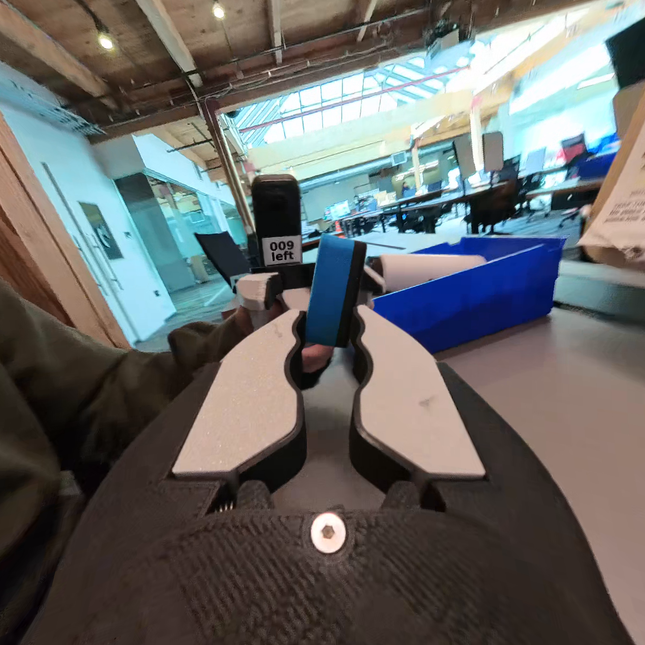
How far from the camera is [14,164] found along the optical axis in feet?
2.312

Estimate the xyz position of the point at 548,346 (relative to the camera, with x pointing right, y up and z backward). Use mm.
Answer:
(263, -29, -332)

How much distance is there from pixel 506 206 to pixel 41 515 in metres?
4.071

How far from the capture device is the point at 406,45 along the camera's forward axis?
4434 mm

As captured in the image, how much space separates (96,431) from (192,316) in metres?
5.035

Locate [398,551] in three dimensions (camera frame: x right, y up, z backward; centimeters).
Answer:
(1.3, -3.8, -4.7)

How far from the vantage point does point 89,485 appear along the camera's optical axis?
15.02 inches

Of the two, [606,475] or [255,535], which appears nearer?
[255,535]

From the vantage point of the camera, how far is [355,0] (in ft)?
12.955

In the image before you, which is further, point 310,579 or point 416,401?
point 416,401

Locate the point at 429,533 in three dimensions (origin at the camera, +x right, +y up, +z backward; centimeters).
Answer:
(1.9, -3.6, -4.9)

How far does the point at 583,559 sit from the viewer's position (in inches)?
1.91

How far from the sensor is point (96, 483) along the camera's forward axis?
392 mm

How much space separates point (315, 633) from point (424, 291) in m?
0.339

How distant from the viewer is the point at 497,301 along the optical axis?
372 mm

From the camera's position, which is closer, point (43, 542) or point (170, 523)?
point (170, 523)

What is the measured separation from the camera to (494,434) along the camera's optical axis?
0.070 metres

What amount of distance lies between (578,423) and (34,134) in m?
5.277

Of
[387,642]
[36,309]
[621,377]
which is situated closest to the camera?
[387,642]

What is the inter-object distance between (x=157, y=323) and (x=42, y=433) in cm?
519.7

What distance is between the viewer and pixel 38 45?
3.046m

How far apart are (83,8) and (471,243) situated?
185.90 inches

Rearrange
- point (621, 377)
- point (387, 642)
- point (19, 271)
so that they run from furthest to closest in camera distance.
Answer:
point (19, 271)
point (621, 377)
point (387, 642)
